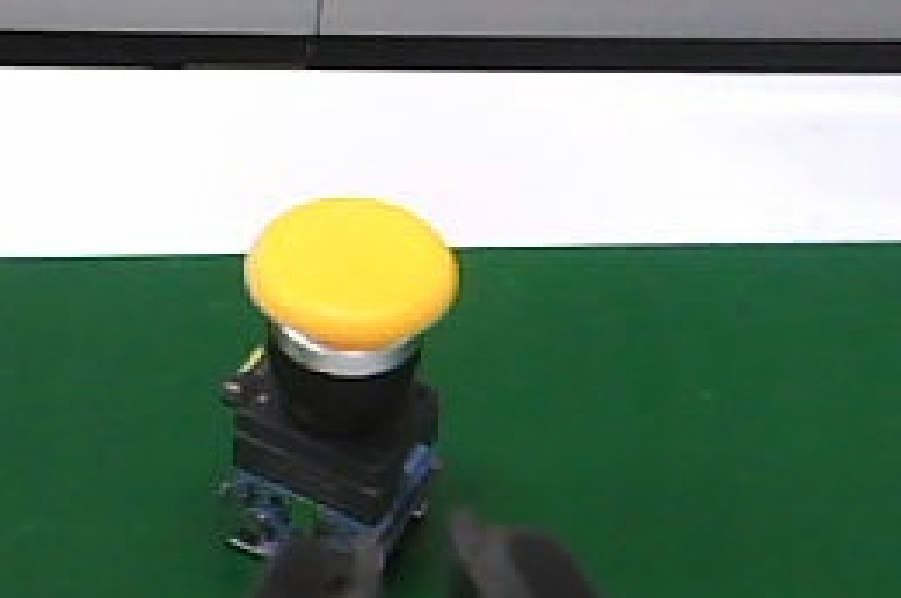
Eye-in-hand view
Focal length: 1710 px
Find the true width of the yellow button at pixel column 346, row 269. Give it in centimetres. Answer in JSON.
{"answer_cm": 3.9}
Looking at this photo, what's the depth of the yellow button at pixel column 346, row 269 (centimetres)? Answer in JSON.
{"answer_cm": 31.3}
